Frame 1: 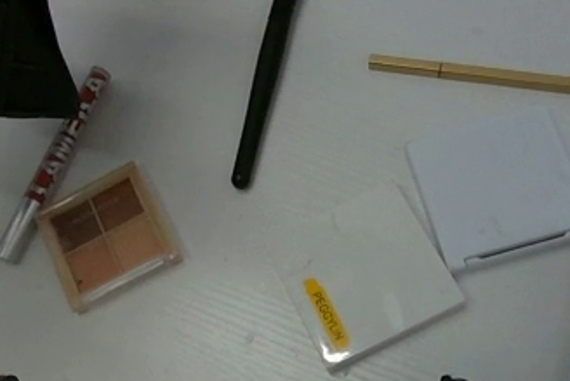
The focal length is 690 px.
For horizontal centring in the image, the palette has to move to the right.
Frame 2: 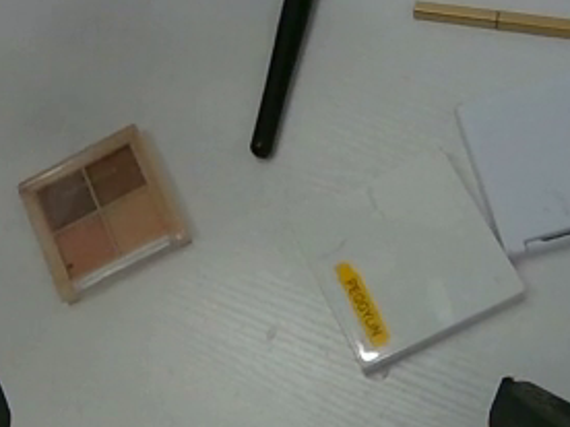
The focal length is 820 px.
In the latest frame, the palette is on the left.
